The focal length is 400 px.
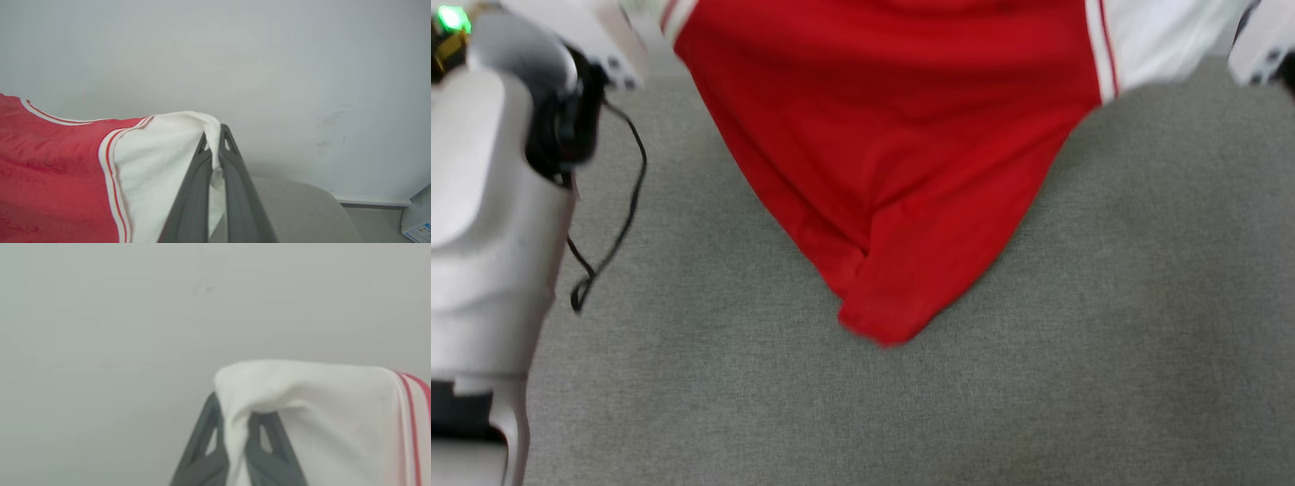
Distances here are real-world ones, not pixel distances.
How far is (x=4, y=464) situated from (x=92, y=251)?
0.29 metres

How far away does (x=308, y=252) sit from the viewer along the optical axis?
403mm

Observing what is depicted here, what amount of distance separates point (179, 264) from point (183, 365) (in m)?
0.11

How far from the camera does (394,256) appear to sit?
40.4 centimetres

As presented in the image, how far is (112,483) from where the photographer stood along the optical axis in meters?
0.53

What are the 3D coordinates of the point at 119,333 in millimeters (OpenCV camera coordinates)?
(-101, -33, 440)

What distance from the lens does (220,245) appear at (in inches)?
15.80

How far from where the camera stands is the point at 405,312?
42.8 centimetres

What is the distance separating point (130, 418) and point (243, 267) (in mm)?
219

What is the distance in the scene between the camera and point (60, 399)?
0.47 meters

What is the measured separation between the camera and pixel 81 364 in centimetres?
45.5

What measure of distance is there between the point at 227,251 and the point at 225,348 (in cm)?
10.3

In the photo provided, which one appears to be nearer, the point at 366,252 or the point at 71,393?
the point at 366,252

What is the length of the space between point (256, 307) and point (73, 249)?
0.19 meters

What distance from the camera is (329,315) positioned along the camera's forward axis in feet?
1.41

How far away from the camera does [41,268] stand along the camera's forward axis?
41.2cm

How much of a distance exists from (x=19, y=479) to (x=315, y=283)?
0.43 m

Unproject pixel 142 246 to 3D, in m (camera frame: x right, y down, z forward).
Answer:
(-0.070, -0.114, 0.403)

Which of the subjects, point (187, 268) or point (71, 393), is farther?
point (71, 393)

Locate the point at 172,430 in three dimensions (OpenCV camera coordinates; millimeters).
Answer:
(-51, 79, 490)
